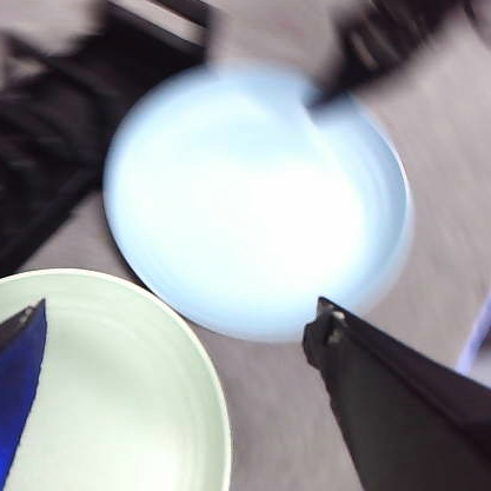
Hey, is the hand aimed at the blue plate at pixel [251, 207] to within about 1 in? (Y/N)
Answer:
N
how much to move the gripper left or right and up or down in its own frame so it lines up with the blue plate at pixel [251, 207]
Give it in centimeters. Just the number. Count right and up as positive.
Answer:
[5.0, -6.5]
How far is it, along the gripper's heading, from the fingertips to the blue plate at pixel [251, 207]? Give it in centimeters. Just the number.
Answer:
26.1
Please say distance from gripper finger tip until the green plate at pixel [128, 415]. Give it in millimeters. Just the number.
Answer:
44
